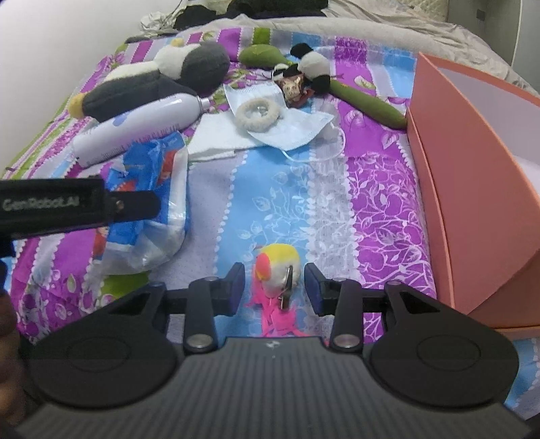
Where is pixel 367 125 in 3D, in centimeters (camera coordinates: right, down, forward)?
(13.7, -12.5, 33.2)

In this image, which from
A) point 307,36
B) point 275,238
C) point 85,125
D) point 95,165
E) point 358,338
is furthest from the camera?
point 307,36

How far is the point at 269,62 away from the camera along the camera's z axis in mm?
486

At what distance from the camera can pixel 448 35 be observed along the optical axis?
0.584 metres

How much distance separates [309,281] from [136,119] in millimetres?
347

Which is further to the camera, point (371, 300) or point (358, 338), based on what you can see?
point (371, 300)

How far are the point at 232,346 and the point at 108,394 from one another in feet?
0.116

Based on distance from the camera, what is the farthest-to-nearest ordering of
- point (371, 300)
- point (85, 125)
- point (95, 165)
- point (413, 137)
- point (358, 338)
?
point (85, 125) → point (95, 165) → point (413, 137) → point (371, 300) → point (358, 338)

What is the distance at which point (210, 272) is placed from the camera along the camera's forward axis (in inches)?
7.57

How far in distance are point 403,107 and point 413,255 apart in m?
0.306

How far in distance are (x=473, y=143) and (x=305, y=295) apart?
15.8 centimetres

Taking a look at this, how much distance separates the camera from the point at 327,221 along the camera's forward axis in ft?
0.715

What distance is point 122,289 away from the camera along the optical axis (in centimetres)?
18.3

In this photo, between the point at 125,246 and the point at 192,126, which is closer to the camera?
the point at 125,246

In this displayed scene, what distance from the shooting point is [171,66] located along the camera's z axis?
37.0 cm

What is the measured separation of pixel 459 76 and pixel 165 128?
442mm

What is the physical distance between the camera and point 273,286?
0.146 meters

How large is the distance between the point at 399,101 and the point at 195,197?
1.203 ft

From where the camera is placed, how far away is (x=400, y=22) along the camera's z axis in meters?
0.668

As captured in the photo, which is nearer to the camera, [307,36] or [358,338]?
[358,338]

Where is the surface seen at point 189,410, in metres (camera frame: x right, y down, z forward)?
(-0.017, 0.040, 0.037)

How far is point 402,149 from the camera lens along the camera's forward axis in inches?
10.94

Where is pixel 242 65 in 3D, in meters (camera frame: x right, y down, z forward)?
(-0.077, -0.360, 0.541)
